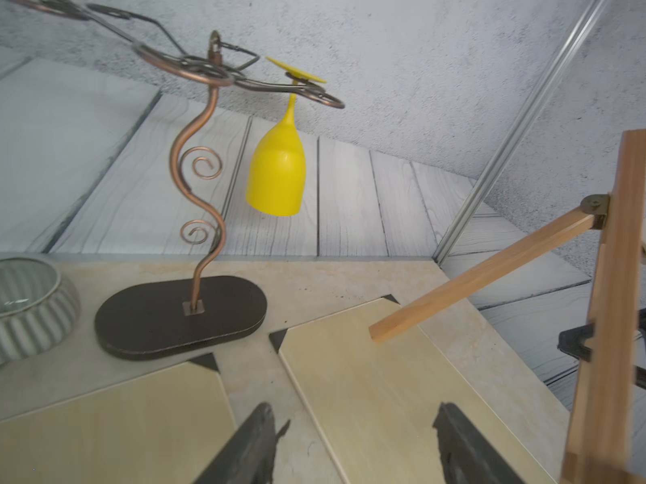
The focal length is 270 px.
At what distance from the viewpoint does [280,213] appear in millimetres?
375

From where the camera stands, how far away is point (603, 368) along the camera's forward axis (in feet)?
0.40

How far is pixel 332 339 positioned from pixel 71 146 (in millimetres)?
440

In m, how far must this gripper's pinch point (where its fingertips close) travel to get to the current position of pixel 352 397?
0.34

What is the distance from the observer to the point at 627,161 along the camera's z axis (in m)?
0.18

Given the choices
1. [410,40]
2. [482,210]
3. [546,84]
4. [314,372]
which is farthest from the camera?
[482,210]

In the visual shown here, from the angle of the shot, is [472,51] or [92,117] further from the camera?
[472,51]

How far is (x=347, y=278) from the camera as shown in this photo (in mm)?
603

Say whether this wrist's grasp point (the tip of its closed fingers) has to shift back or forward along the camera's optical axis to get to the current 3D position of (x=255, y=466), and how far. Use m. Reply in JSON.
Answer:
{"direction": "back", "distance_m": 0.018}

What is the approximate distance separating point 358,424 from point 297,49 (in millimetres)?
516

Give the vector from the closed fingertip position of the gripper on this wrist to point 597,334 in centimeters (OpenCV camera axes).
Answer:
(13.9, -0.9, 3.7)

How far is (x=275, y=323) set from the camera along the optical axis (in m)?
0.45

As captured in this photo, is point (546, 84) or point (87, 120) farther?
point (546, 84)

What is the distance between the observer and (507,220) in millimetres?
705

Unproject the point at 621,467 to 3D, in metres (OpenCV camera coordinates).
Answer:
(0.130, 0.092, 0.100)

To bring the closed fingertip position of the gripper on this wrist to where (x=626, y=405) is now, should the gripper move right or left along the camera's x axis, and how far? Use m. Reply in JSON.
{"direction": "right", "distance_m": 0.132}

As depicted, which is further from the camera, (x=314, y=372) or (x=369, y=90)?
(x=369, y=90)

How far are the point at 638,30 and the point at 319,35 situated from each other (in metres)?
0.63

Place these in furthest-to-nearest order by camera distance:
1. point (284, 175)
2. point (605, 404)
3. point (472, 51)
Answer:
point (472, 51) → point (284, 175) → point (605, 404)

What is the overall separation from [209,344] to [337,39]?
0.47 metres

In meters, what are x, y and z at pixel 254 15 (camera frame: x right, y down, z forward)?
(-0.088, -0.282, 0.388)

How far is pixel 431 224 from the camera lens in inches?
30.16

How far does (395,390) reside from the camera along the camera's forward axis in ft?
1.36

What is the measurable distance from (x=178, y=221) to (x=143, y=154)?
0.11 metres

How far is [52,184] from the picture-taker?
40.4cm

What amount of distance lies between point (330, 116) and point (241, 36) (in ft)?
0.56

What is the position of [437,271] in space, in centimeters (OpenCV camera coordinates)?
(34.0, 8.4, 76.6)
